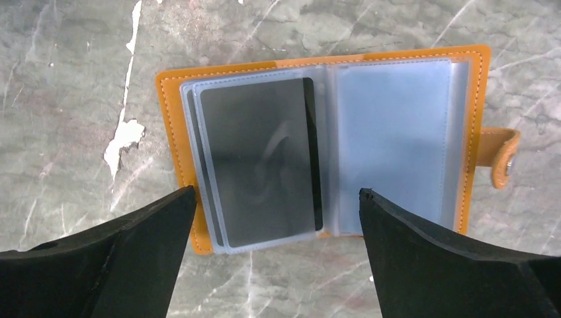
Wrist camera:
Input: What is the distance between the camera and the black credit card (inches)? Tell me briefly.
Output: The estimated depth of the black credit card from the camera is 5.7 in.
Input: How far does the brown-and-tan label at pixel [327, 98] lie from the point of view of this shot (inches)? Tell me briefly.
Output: I'd need a view that shows the brown-and-tan label, and this one doesn't.
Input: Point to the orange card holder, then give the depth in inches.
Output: [397, 132], 5.7 in
